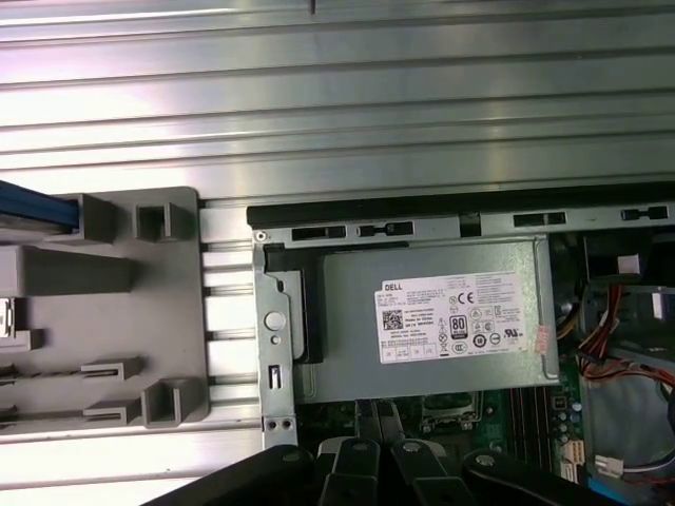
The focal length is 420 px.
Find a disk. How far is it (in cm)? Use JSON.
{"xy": [36, 212], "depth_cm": 28.8}
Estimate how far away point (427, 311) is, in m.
0.22
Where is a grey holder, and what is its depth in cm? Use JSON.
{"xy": [116, 274], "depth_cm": 34.2}
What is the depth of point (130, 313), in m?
0.36
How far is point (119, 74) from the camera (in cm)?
38.0
